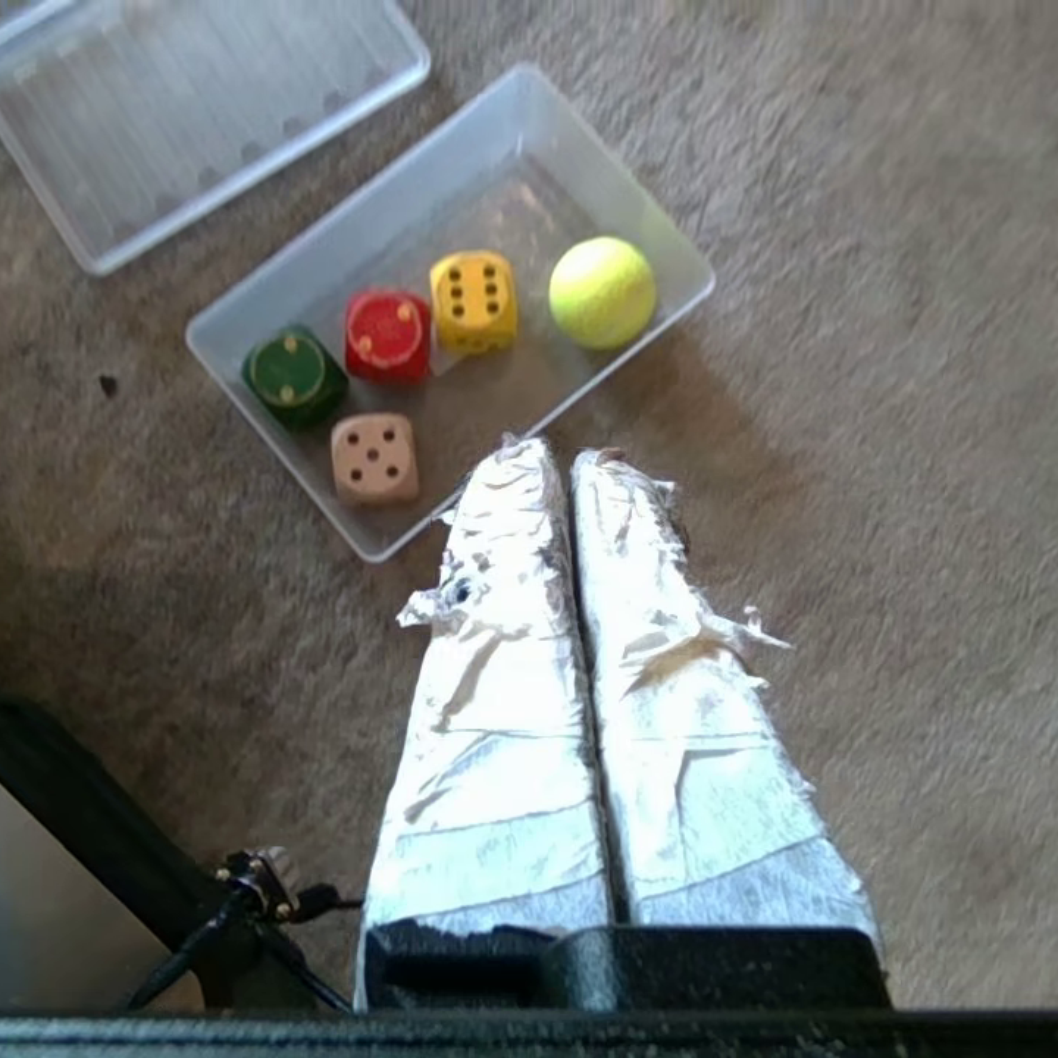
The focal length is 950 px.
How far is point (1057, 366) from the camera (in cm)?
63.3
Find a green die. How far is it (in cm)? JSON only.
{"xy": [291, 376], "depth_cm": 57.5}
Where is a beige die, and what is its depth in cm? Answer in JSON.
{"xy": [373, 457], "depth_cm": 57.5}
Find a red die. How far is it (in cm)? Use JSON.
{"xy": [385, 335], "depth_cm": 57.9}
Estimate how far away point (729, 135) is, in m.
0.644
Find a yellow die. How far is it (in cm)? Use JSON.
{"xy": [473, 300], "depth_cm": 57.9}
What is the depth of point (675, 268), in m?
0.575
